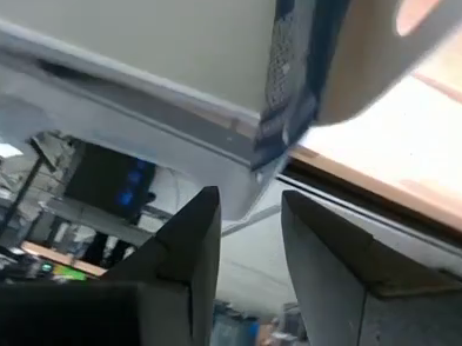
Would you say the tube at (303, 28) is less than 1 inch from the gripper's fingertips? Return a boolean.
false
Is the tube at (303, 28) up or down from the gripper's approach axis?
up
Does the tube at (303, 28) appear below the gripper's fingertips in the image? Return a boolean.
false
